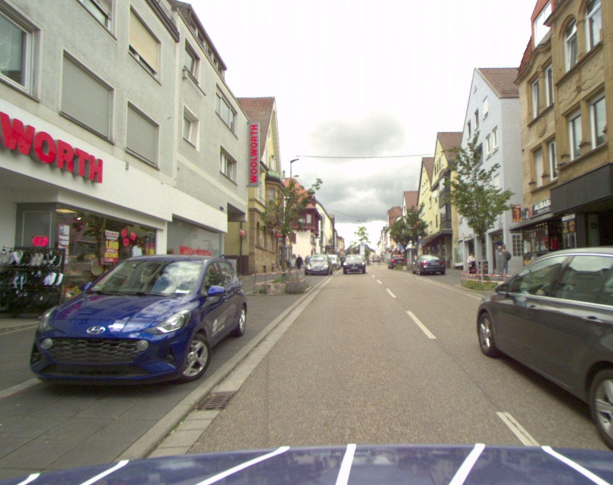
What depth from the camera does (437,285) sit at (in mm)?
17739

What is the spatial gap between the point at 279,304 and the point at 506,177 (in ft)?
54.2

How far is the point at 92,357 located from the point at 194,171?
12618 millimetres

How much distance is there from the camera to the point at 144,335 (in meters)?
4.22

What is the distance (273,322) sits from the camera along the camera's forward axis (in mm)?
9220

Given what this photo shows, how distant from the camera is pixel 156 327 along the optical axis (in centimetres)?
436

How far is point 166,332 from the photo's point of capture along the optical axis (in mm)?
4806

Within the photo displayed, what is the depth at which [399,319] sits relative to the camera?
28.3 feet

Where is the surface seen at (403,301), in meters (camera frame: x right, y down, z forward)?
(3.11, 1.88, 11.61)

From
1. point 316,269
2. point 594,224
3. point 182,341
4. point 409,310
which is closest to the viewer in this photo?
point 182,341

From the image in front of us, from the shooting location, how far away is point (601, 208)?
12.4m

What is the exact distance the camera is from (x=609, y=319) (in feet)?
9.75

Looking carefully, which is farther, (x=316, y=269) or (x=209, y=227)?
(x=316, y=269)

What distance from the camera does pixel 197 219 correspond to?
16.1 meters

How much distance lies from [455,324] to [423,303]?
333 cm

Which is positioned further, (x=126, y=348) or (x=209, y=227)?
(x=209, y=227)

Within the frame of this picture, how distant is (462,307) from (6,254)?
11.1 meters

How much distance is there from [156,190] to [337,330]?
821 cm

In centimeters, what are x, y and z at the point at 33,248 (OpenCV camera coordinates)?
(-582, 17, 903)

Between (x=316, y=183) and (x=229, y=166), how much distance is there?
8.07 meters

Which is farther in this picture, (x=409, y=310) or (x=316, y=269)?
(x=316, y=269)

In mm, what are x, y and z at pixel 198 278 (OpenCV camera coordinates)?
(-1448, 505, 5455)

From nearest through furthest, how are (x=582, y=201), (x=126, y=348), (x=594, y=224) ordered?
(x=126, y=348)
(x=582, y=201)
(x=594, y=224)
